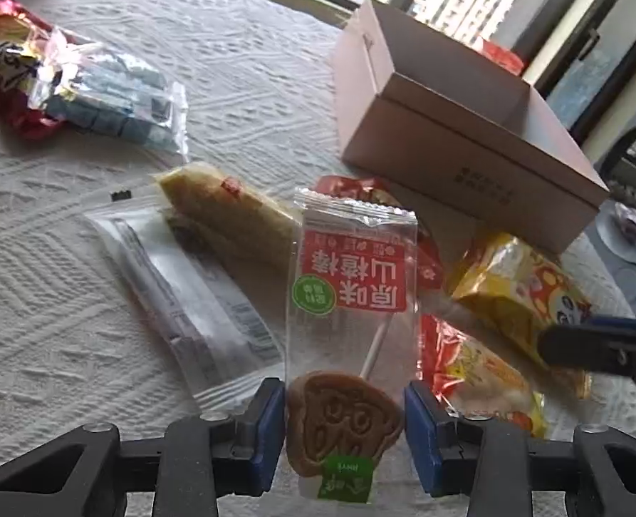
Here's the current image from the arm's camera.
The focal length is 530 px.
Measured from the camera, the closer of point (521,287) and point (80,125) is point (80,125).
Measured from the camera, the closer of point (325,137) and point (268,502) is point (268,502).
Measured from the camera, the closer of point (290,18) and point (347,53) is point (347,53).
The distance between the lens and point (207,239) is 22.2 cm.
